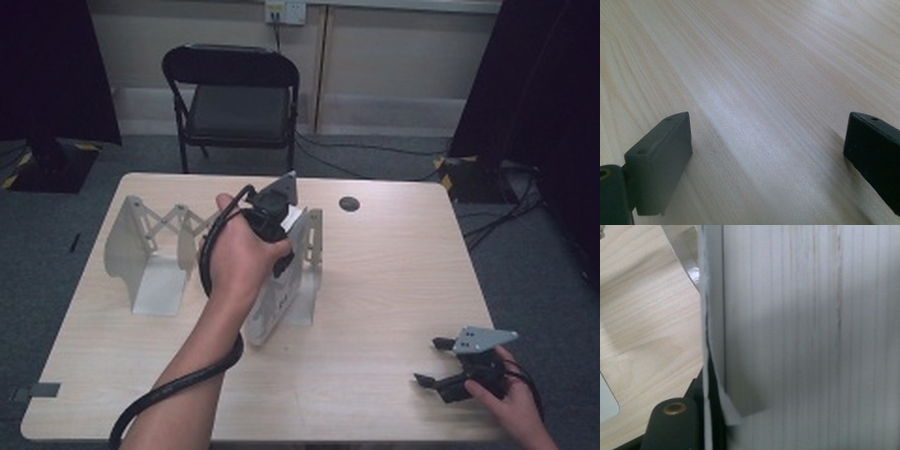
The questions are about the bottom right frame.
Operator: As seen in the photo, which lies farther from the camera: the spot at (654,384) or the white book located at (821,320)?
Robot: The spot at (654,384)
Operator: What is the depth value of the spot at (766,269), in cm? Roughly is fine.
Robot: 6 cm
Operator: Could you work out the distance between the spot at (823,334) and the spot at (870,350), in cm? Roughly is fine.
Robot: 1 cm
